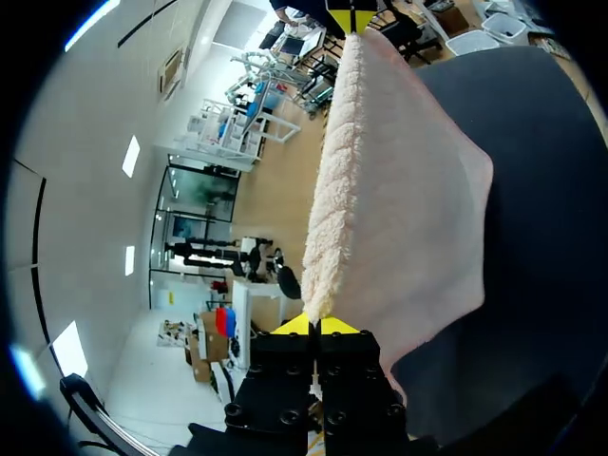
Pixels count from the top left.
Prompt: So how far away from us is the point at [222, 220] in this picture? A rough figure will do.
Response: 400 centimetres

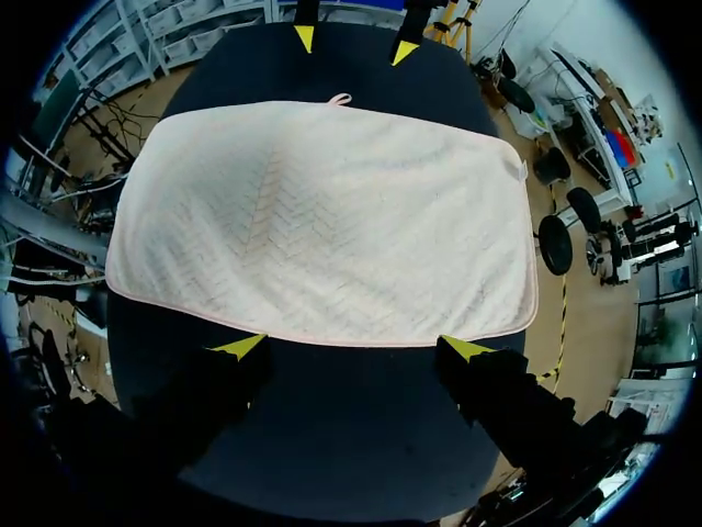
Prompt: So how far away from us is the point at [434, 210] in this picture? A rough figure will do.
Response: 29 centimetres

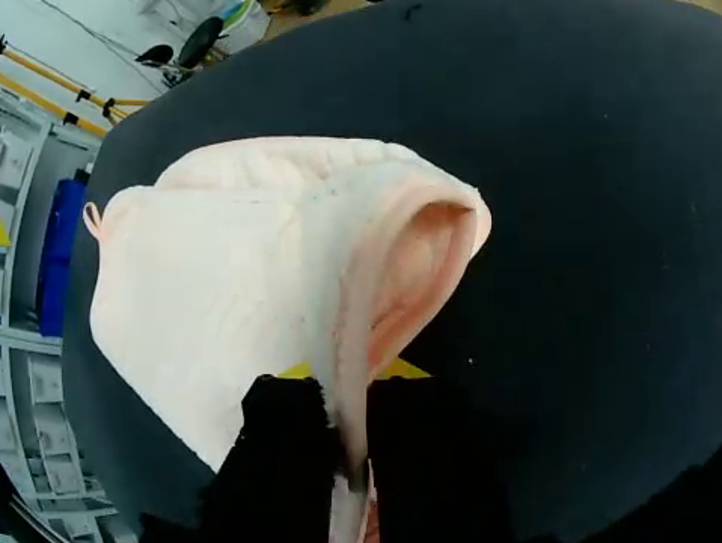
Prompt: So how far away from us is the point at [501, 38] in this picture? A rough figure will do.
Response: 14 centimetres

